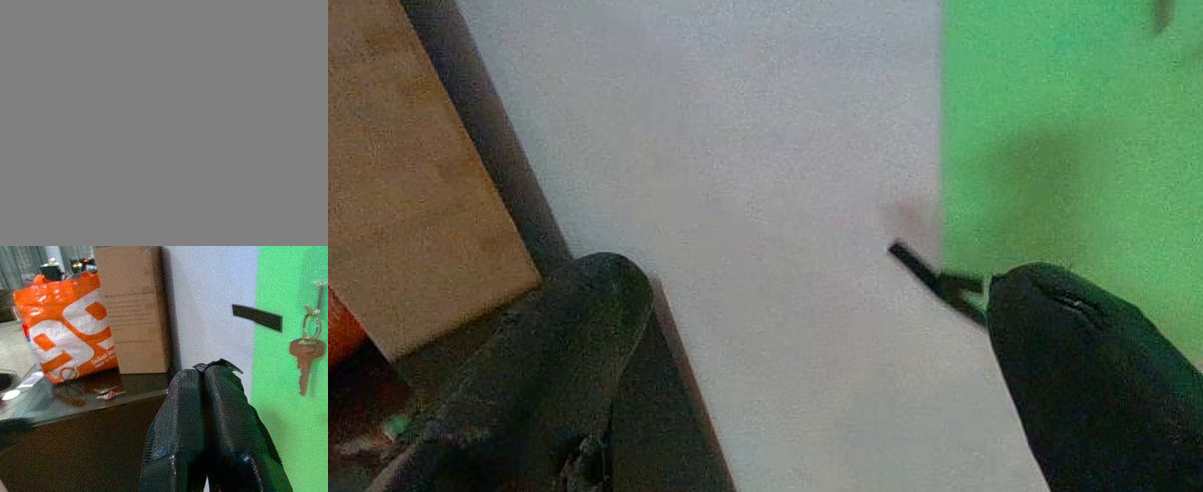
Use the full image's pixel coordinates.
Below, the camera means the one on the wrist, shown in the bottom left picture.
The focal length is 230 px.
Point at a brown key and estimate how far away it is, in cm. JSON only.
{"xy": [306, 356], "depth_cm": 20.1}
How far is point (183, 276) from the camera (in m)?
0.57
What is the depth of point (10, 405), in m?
0.71
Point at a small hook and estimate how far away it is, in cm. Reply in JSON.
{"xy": [320, 287], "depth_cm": 18.2}
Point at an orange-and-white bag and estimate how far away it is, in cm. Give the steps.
Pixel: (64, 333)
Edge pixels: (54, 281), (76, 377)
Size in the image = √((76 − 54)² + (377 − 281)²) = 98 px
Physical size ≈ 31.2 cm
Distance = focal length × physical size / size in the image = 230 × 31.2 / 98 = 73.2 cm
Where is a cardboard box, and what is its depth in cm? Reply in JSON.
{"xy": [132, 304], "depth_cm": 68.6}
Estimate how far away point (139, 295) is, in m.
0.67
